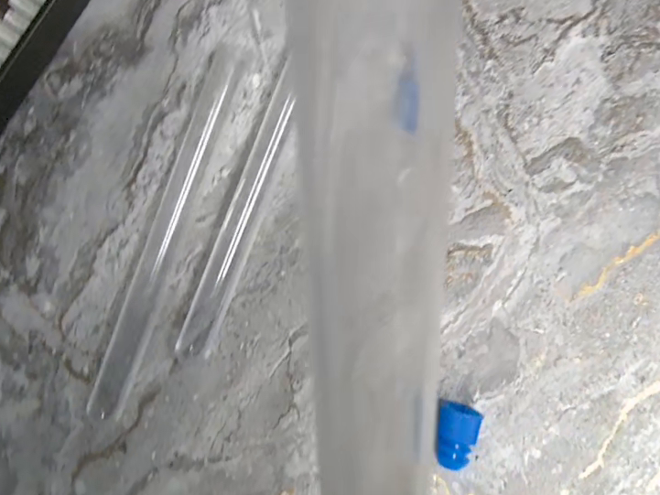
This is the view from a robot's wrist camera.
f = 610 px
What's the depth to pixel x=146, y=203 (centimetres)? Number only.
26.3
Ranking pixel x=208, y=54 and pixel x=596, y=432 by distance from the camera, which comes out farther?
pixel x=208, y=54
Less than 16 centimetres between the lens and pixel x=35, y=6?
No
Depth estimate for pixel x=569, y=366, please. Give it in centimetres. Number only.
23.4
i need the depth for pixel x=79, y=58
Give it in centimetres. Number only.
27.5
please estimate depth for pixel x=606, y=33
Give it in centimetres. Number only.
24.5
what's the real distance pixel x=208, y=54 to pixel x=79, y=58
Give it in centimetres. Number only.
5.7
